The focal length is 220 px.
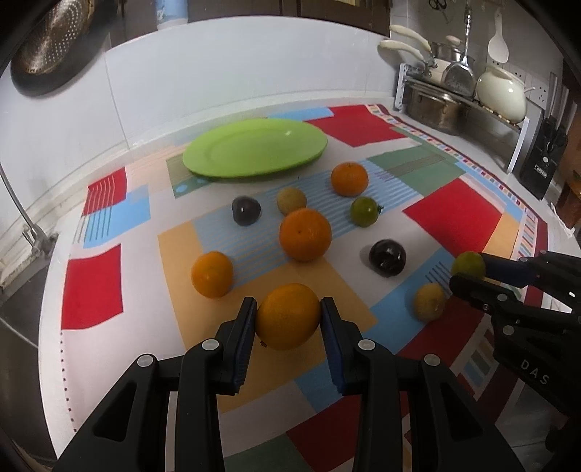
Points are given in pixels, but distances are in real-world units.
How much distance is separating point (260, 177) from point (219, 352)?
234 millimetres

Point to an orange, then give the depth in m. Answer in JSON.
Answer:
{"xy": [288, 316], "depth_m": 0.096}

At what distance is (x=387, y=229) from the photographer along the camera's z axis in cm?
20.3

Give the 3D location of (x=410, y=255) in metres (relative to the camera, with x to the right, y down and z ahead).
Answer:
(0.111, 0.008, 0.181)

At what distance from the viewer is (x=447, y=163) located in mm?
313

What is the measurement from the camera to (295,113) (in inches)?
16.42

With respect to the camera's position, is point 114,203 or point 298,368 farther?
point 114,203

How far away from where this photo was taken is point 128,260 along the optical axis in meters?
0.186

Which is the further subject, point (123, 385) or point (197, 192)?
point (197, 192)

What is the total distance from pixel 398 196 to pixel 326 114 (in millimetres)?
309

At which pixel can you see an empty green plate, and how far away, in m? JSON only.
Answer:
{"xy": [254, 147], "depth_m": 0.321}

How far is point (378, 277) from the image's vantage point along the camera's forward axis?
0.168 meters

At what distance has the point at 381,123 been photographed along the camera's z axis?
16.84 inches

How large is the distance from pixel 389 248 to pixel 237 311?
122mm

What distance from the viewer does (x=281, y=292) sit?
4.18 inches

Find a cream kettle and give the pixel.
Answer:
(503, 93)

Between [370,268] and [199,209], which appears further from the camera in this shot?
[199,209]

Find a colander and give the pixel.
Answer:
[47,47]

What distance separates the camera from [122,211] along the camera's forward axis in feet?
0.795

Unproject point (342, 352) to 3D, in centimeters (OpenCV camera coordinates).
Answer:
(2.0, 3.8, 7.2)

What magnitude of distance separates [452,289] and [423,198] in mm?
153
